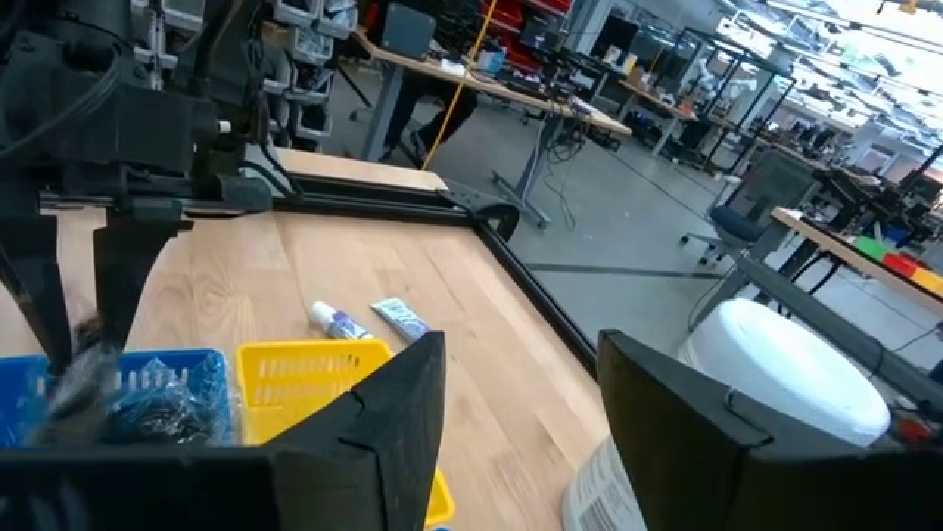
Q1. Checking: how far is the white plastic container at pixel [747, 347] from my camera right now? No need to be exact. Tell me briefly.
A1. The white plastic container at pixel [747, 347] sits 269 mm from the camera.

